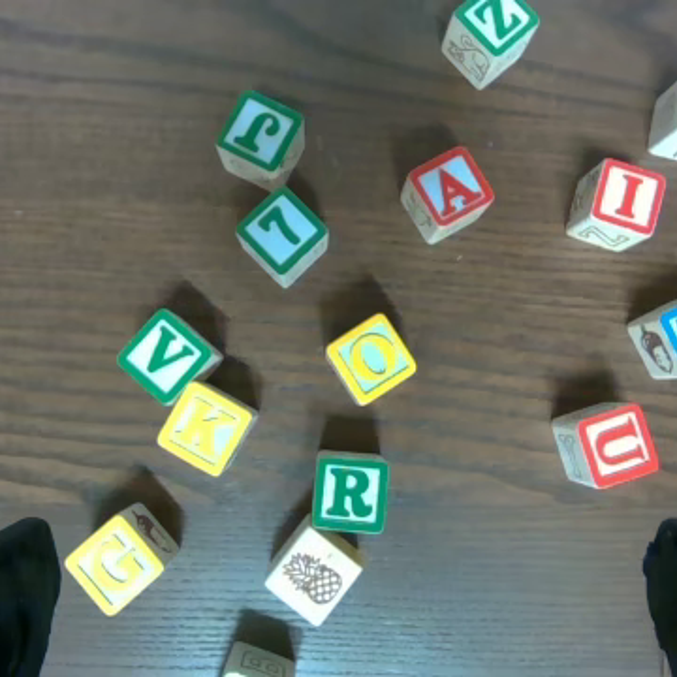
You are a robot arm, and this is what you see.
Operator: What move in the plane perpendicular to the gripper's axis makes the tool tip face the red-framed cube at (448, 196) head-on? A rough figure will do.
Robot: Right 4 centimetres, then up 1 centimetre.
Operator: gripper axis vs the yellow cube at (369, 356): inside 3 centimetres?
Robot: No.
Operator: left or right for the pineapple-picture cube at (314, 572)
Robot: Left.
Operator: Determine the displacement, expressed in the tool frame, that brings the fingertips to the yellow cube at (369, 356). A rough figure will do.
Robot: The hand-frame displacement from the fingertips to the yellow cube at (369, 356) is 1 centimetre right, 5 centimetres down and 16 centimetres forward.
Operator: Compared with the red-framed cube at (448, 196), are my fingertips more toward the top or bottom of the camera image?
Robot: The fingertips are closer to the bottom edge than the red-framed cube at (448, 196).
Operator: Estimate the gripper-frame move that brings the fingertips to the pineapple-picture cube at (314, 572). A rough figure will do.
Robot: The gripper should go 1 centimetre to the left, 12 centimetres down and 11 centimetres forward.
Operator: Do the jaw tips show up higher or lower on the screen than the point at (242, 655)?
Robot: In the picture, the jaw tips appear higher than the point at (242, 655).
